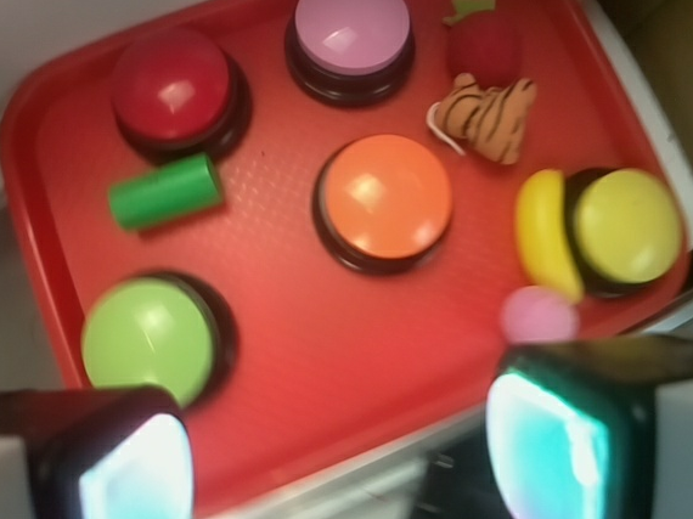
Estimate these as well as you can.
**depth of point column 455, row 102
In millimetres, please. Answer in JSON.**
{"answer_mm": 258}

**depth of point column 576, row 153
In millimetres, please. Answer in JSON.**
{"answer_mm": 289}

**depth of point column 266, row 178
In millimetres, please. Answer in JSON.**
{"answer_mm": 259}

